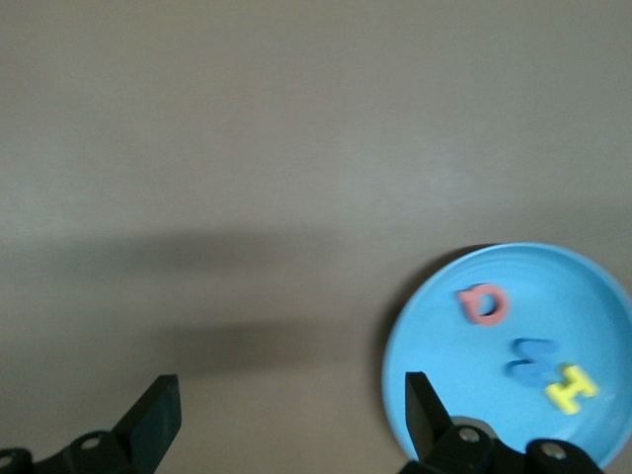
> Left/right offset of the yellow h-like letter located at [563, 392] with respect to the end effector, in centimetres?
20 cm to the right
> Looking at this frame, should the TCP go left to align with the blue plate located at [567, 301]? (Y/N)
N
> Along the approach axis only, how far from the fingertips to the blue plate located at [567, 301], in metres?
Around 0.13 m
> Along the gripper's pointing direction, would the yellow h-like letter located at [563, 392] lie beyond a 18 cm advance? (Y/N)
N
